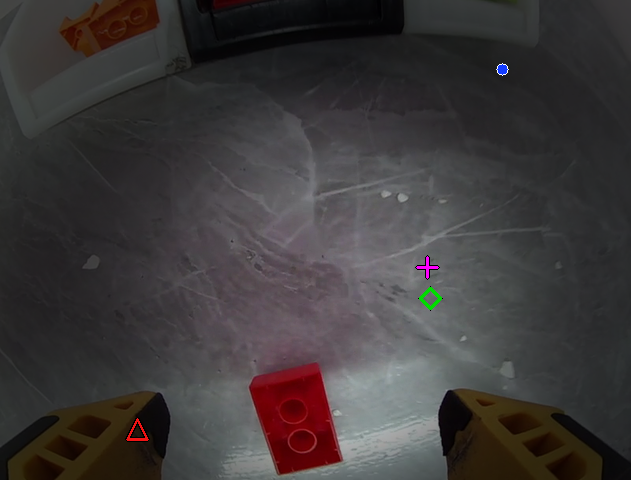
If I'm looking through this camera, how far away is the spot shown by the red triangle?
7.0 centimeters

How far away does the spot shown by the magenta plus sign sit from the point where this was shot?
16.4 centimeters

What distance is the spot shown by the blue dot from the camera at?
18.3 centimeters

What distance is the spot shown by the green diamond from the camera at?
16.2 centimeters

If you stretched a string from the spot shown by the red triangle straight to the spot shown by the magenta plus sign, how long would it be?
14.9 centimeters

